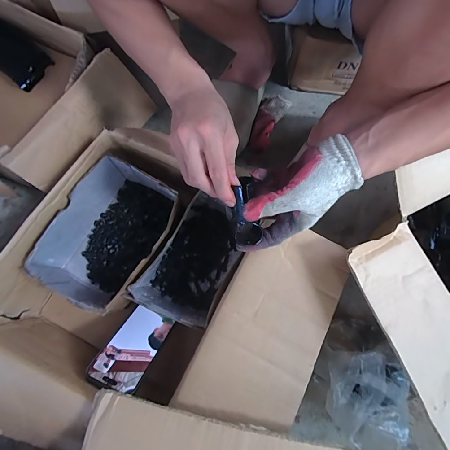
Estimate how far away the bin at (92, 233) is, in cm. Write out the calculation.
Edges: (144, 172), (60, 296)
Physical size ≈ 24.2 cm
Size in the image = √((144 - 60)² + (296 - 172)²) = 150 px
Focal length ≈ 290 px
Depth = focal length × physical size / size in the image = 290 × 24.2 / 150 = 46.8 cm
